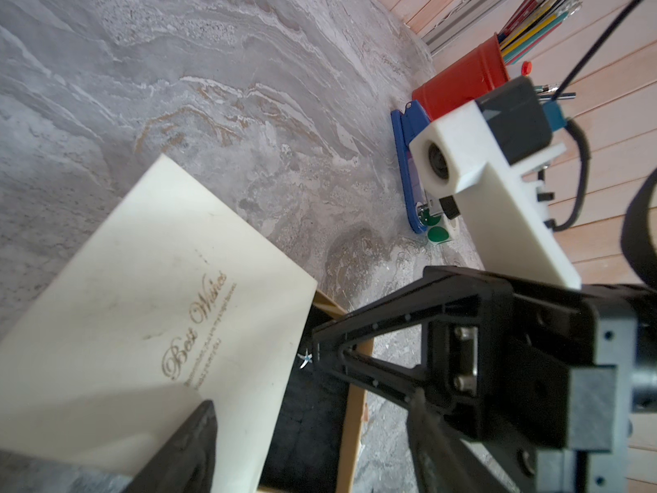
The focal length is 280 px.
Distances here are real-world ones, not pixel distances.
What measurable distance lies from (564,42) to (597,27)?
0.041 metres

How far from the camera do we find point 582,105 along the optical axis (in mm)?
536

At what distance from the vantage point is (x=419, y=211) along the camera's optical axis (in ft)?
1.126

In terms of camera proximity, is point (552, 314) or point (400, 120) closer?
point (552, 314)

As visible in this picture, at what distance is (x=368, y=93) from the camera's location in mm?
333

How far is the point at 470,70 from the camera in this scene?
0.384 meters

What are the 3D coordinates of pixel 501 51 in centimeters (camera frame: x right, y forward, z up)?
(22.2, 37.7, 23.6)

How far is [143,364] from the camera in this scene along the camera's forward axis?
0.084 metres

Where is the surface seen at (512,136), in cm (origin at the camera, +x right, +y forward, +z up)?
(7.2, 11.5, 4.1)

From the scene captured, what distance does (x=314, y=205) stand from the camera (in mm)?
217

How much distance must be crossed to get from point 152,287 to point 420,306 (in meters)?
0.105

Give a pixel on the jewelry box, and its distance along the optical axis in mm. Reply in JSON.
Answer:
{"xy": [129, 307], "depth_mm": 85}

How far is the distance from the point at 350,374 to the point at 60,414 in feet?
0.351

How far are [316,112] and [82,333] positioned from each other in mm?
227

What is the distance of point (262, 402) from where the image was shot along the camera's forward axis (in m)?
0.111

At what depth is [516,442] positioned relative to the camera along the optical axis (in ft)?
0.328

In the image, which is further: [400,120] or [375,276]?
[400,120]

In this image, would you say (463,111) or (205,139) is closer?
(463,111)

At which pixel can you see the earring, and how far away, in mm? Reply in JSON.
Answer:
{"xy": [305, 358], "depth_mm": 146}
